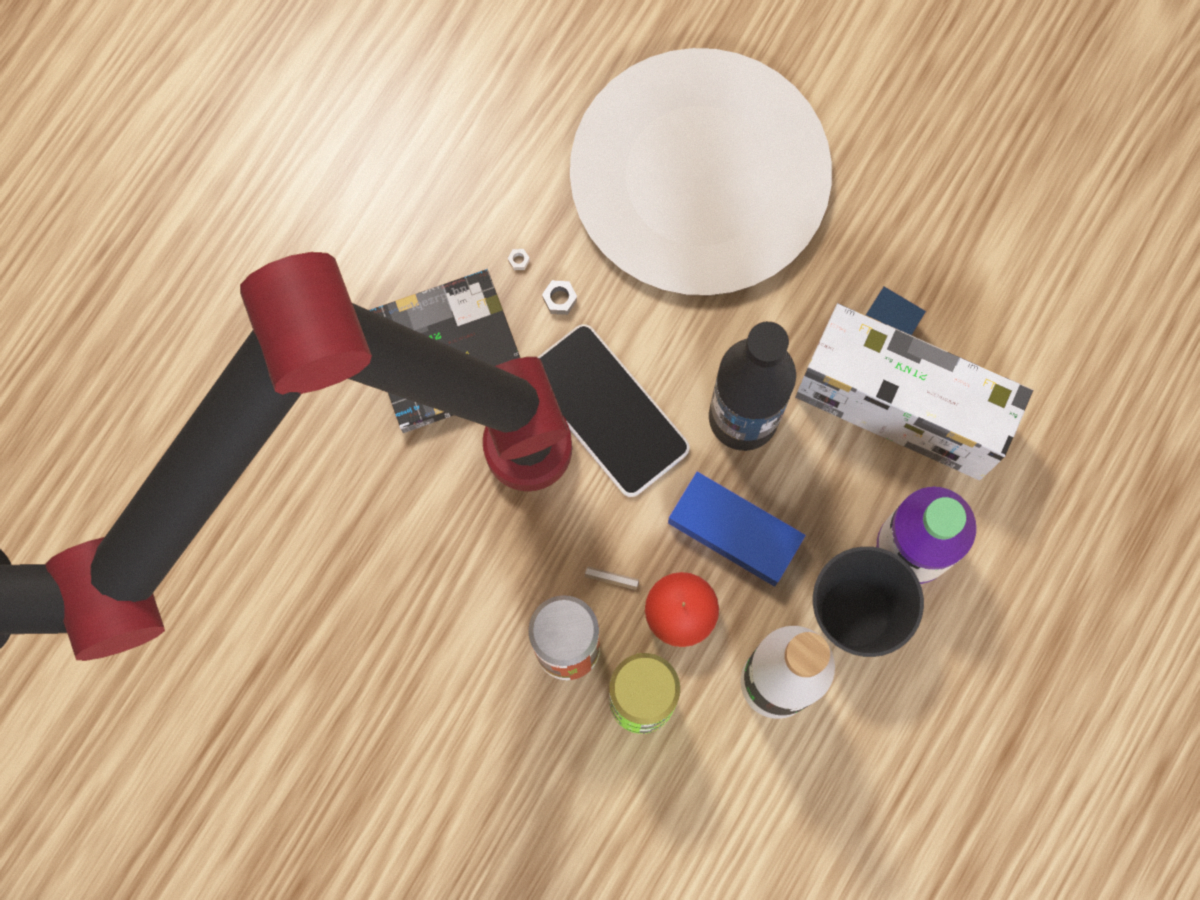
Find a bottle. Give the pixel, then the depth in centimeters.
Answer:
(752, 388), 130.6 centimeters

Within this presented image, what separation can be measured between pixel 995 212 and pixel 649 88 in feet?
1.051

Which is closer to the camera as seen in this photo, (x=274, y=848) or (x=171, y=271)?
(x=274, y=848)

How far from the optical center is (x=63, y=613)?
1.052 m

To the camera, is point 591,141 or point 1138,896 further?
point 591,141

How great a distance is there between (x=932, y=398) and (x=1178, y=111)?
1.274 feet

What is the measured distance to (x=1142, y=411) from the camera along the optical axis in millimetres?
1472

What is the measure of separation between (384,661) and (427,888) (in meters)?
0.185

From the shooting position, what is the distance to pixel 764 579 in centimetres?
143.7

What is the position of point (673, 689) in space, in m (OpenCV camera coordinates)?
(0.055, 0.178, 1.291)

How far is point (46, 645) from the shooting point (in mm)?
1434

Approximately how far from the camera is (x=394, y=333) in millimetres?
1039

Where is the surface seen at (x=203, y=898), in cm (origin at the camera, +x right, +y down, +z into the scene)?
(-31.7, 35.9, 139.0)

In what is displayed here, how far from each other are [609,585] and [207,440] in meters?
0.525

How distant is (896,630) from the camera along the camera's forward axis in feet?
4.579

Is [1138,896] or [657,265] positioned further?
[657,265]

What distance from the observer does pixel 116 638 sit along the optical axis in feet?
3.428

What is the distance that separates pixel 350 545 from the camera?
4.760ft
